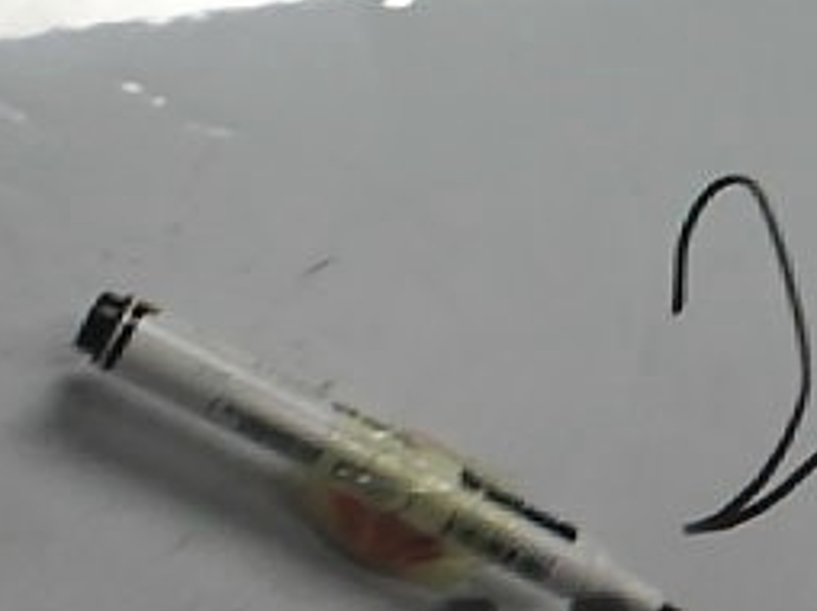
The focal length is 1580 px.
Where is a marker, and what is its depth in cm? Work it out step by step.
Position in the image: (394, 471)
Edge pixels: (367, 504), (403, 432)
Apparent span = sqrt((403 - 367)**2 + (504 - 432)**2) = 80 px
Actual span ~ 1.7 cm
Depth = focal length * actual span / apparent span = 1580 * 1.7 / 80 = 33.6 cm
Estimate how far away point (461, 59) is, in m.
0.375
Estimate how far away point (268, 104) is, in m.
0.353
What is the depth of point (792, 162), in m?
0.398
